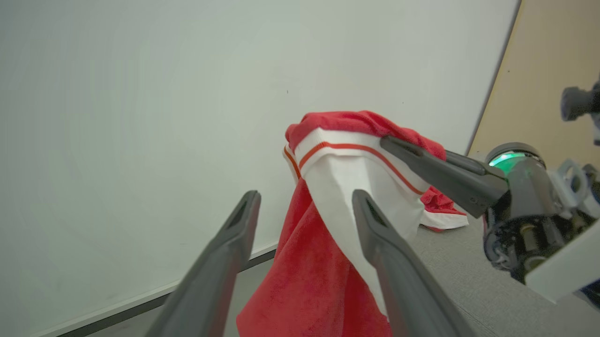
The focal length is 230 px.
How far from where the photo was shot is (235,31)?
52.5cm

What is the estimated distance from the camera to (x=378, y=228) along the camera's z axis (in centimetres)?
8.4

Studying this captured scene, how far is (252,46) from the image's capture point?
21.94 inches

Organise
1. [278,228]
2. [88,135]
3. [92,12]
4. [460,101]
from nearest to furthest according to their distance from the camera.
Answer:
1. [92,12]
2. [88,135]
3. [278,228]
4. [460,101]

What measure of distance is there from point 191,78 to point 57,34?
0.747ft

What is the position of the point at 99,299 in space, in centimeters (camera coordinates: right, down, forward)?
(-51.9, 31.4, 56.8)

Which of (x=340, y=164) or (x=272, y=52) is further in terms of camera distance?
(x=272, y=52)

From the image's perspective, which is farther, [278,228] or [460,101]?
[460,101]

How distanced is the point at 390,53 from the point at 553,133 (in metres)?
0.88

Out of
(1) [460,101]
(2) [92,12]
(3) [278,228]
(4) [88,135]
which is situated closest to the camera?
(2) [92,12]

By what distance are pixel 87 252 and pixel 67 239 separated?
0.171ft

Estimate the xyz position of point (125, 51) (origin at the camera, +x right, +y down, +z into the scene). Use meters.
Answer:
(-0.338, -0.248, 0.429)

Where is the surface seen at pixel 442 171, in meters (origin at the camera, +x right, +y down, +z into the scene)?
(0.098, -0.005, 0.156)

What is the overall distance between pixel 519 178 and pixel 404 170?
0.254ft

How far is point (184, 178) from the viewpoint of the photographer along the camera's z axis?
1.911 ft

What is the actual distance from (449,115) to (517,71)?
335 mm

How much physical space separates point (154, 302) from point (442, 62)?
1.44 metres

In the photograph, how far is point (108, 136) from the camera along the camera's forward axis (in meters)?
0.46

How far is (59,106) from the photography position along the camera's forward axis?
15.81 inches

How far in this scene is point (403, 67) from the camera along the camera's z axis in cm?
88.9

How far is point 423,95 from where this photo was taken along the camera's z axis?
1.04m

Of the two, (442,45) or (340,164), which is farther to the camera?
(442,45)

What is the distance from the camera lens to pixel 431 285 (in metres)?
0.06
